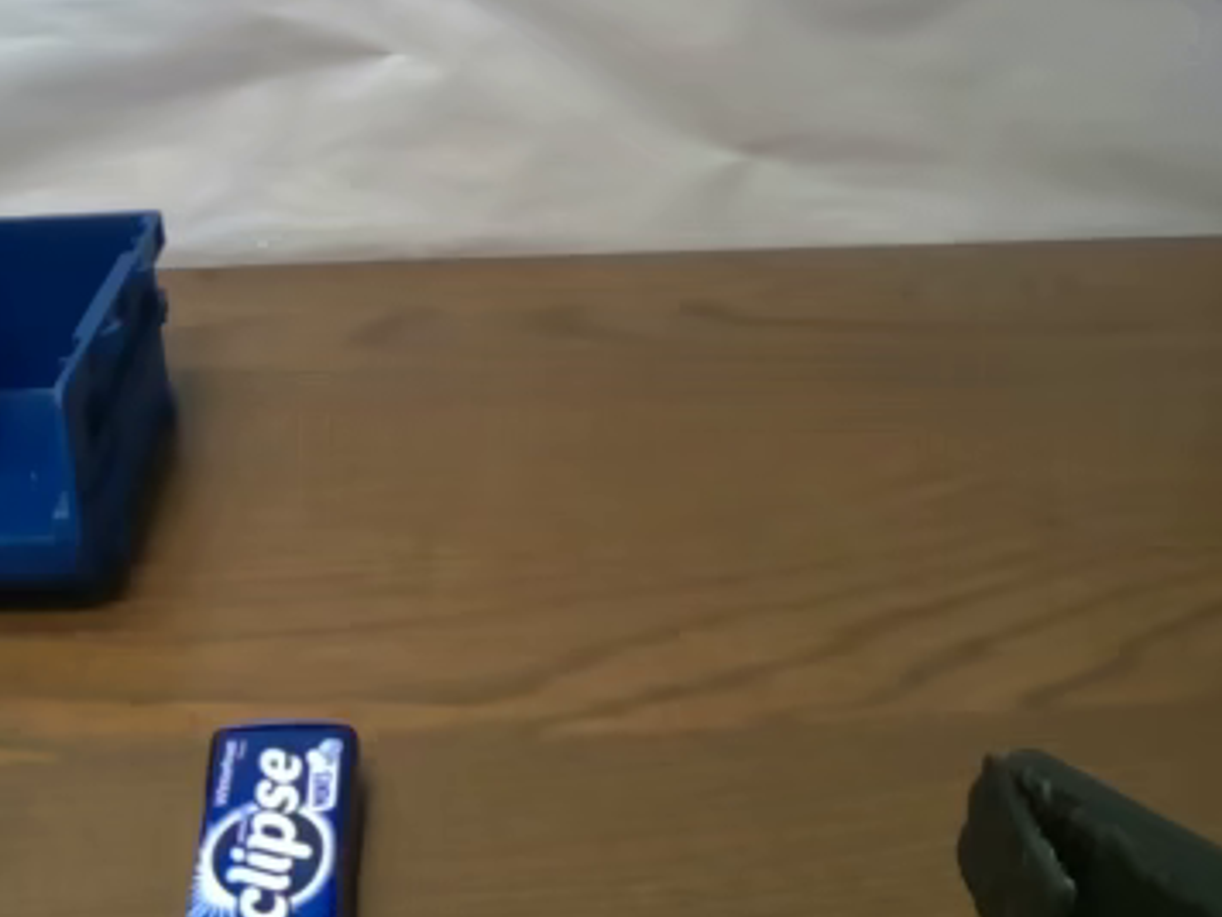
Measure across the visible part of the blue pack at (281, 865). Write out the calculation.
True size ≈ 3.7 cm
Opposite edges: (196, 862), (354, 869)
Size in the image = √((354 − 196)² + (869 − 862)²) = 158 px
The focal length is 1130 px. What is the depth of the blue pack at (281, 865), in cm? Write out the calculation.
Depth = focal length × true size / size in the image = 1130 × 3.7 / 158 = 26.5 cm
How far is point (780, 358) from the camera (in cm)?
52.3
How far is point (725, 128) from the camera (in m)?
0.60
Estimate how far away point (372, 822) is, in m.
0.30
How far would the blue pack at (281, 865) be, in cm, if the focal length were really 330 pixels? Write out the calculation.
Depth = focal length × true size / size in the image = 330 × 3.7 / 158 = 7.7 cm
